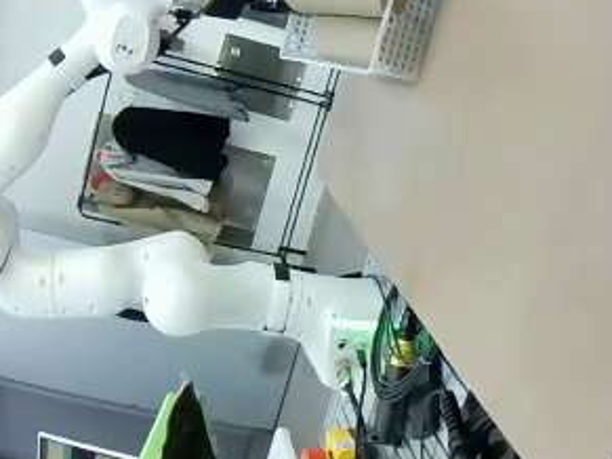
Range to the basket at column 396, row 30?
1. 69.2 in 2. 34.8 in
2. 34.8 in
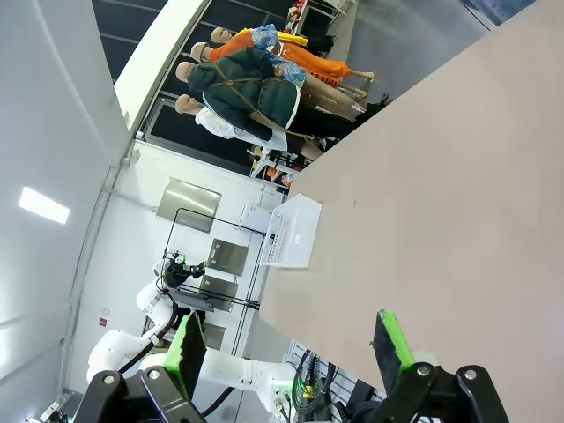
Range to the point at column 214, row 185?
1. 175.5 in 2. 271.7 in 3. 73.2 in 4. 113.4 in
1. 175.5 in
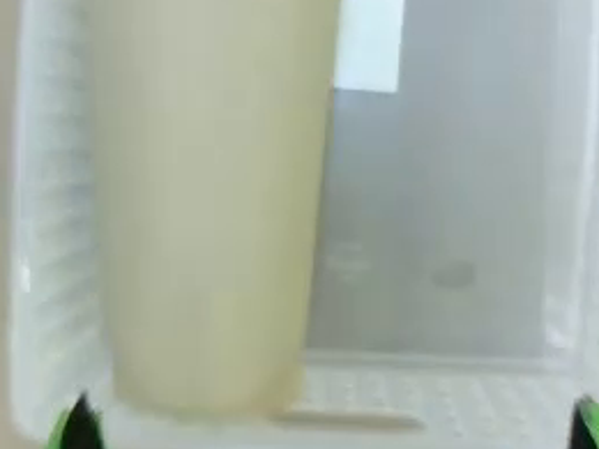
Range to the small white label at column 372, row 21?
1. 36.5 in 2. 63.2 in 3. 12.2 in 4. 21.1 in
3. 12.2 in
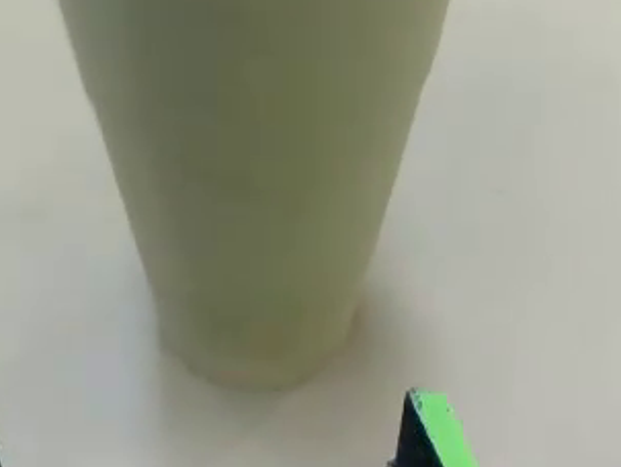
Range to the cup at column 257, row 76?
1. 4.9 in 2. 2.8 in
1. 4.9 in
